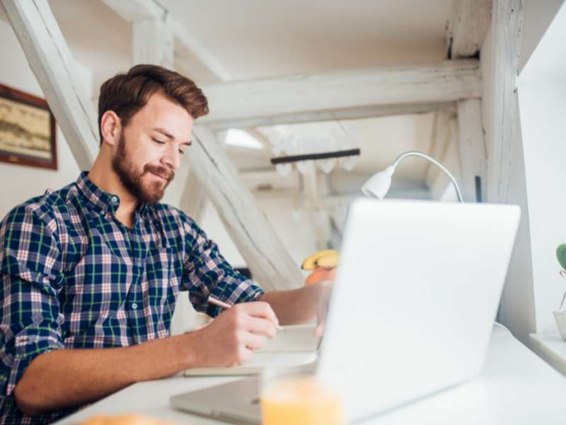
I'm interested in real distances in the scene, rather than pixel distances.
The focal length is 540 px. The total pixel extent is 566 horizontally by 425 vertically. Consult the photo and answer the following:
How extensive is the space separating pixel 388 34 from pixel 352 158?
86 centimetres

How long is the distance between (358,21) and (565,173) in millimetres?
1259

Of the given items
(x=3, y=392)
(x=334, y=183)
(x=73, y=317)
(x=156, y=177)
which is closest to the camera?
(x=3, y=392)

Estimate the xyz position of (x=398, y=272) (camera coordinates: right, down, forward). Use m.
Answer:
(0.14, 0.07, 0.64)

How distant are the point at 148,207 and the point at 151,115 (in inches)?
9.8

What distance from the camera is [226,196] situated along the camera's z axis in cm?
253

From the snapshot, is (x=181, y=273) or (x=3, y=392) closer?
(x=3, y=392)

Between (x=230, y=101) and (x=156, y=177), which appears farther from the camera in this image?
(x=230, y=101)

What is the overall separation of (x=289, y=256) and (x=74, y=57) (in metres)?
1.59

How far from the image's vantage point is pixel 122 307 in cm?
129

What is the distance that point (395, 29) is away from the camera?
2535 mm

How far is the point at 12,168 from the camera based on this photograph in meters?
2.61

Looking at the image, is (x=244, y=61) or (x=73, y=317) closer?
(x=73, y=317)

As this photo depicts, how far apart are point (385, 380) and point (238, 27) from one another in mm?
2177

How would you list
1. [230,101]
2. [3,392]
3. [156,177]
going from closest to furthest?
[3,392]
[156,177]
[230,101]

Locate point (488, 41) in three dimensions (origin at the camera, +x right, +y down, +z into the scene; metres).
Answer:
(0.81, -0.67, 2.12)

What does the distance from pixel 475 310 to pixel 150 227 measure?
92cm

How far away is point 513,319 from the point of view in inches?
72.7

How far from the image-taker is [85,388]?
0.93 meters

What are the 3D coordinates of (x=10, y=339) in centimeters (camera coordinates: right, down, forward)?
(-49, 23, 97)

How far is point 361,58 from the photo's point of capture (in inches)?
116

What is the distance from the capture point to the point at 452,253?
2.29 ft

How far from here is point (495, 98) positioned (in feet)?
5.83
